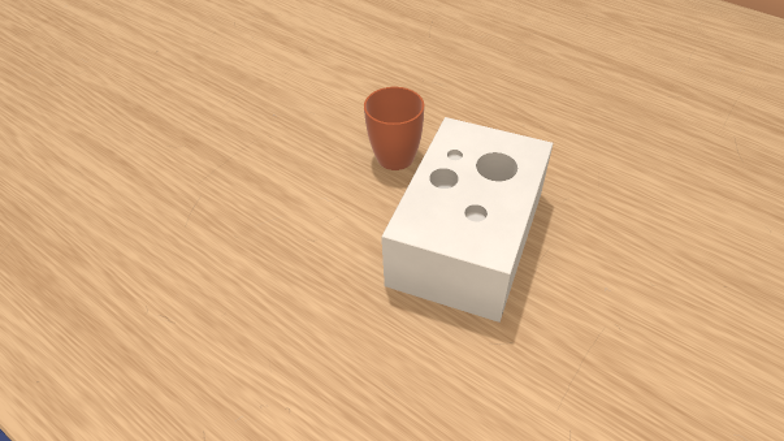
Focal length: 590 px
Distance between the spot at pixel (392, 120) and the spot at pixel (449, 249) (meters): 0.20 m
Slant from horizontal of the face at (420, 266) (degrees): 90°
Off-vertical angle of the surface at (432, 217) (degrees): 90°
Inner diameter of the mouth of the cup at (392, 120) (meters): 0.05 m
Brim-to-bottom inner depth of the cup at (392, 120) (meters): 0.06 m
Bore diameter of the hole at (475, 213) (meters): 0.02 m
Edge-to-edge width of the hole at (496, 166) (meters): 0.03 m
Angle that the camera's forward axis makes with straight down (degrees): 41°
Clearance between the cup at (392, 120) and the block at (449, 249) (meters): 0.02 m
